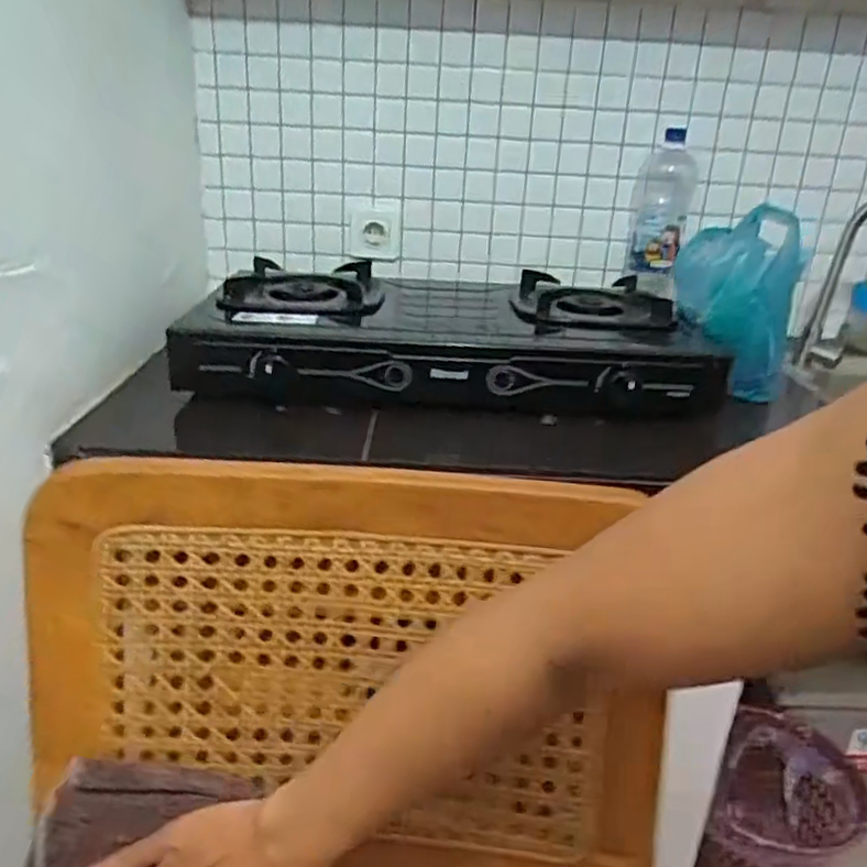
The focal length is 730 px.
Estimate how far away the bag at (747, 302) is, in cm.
93.8
